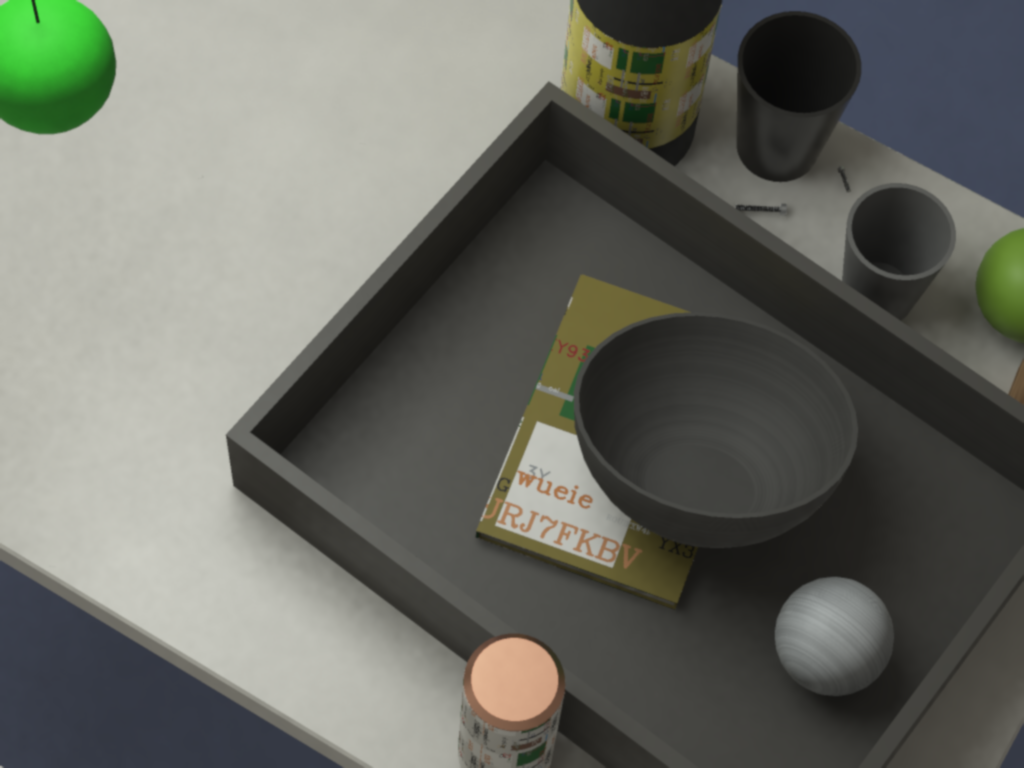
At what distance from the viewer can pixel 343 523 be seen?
1.42 m

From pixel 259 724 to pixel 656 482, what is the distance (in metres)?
0.71

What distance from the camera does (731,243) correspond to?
1.53 m

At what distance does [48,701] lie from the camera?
209.4 cm

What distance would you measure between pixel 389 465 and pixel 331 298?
0.12 m

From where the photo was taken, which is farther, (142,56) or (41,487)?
(142,56)

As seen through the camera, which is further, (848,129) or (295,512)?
(848,129)

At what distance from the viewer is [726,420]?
1.51 meters

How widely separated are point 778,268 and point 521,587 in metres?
0.24

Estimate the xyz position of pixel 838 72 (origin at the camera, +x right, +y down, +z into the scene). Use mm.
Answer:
(200, -191, 1563)

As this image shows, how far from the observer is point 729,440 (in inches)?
59.46

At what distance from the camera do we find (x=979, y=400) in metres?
1.48

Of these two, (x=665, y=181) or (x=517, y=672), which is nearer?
(x=517, y=672)

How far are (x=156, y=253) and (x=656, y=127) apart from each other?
316mm

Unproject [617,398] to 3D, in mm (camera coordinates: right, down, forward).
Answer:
(62, 8, 1494)

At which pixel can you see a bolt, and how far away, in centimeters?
(764, 208), 159.4 centimeters

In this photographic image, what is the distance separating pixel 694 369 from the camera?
1513 mm

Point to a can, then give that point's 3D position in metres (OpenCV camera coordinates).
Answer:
(510, 704), at (-0.001, 0.165, 1.316)

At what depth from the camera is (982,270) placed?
1539mm
